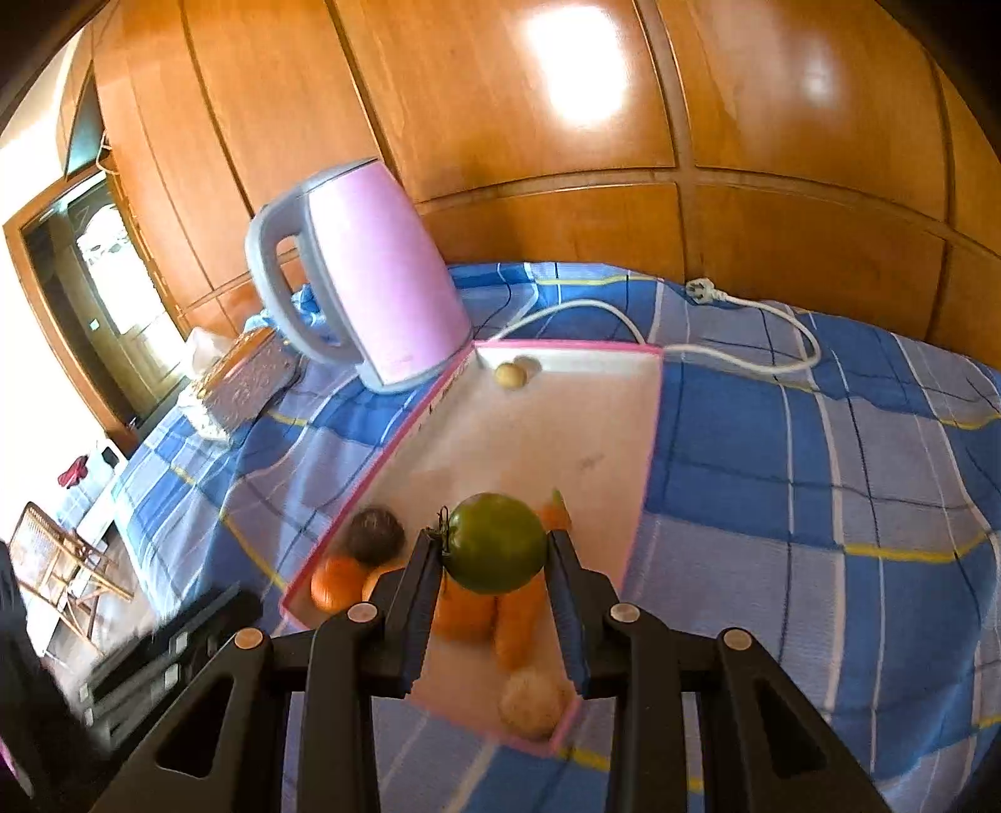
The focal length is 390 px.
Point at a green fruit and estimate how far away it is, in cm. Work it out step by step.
Pixel: (495, 546)
Endpoints: (446, 536), (546, 553)
Size in the image = sqrt((546 - 446)^2 + (553 - 536)^2) = 101 px
True size: about 2.9 cm
Distance = focal length * true size / size in the image = 390 * 2.9 / 101 = 11.2 cm
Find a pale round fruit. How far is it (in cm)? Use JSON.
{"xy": [533, 701], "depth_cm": 14.0}
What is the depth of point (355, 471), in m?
0.329
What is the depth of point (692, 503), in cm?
22.5
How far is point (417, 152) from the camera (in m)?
0.408
